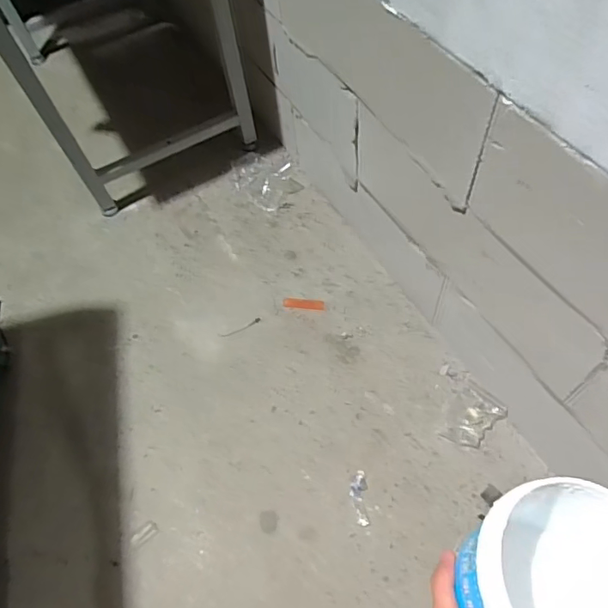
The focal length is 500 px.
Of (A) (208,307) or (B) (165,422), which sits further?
(A) (208,307)

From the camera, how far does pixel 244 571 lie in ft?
2.857

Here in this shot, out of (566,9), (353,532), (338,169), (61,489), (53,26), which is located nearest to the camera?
(566,9)

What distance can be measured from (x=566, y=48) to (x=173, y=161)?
100.0cm

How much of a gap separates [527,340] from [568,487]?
0.473 metres

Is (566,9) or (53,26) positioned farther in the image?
(53,26)

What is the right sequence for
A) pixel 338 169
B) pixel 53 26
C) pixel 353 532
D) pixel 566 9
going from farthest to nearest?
pixel 53 26 > pixel 338 169 > pixel 353 532 > pixel 566 9

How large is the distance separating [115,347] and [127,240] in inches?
10.81

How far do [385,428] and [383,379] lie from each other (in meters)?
0.102

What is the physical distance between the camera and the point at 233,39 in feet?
3.735

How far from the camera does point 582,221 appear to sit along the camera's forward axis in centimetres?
59.0

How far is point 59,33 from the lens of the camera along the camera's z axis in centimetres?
163.2

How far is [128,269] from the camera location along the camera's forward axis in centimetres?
118.2

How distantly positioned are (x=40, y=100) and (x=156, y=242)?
0.376 meters

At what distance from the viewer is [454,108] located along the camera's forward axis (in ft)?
2.244

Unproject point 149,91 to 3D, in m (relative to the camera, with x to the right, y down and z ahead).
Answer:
(-0.490, -0.676, 1.593)

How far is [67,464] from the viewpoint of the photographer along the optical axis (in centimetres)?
101.8

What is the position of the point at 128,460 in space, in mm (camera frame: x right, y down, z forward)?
(-336, 299, 957)

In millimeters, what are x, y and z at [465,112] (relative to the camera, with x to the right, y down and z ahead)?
(215, -256, 670)

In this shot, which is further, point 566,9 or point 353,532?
point 353,532

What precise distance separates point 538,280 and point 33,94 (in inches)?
39.31

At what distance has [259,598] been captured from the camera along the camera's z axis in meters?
0.845

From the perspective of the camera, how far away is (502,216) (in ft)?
2.331
